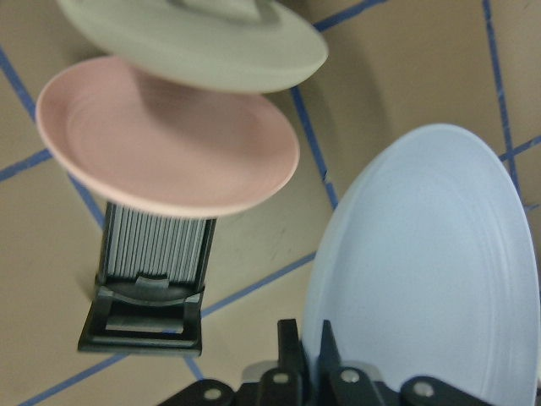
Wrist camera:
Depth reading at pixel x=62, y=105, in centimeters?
Its depth is about 29.1 cm.
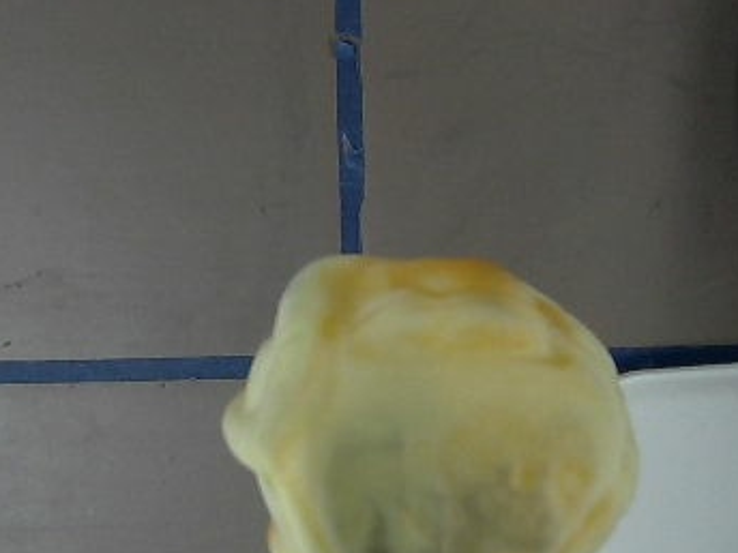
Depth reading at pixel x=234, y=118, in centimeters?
Its depth is about 39.4 cm.
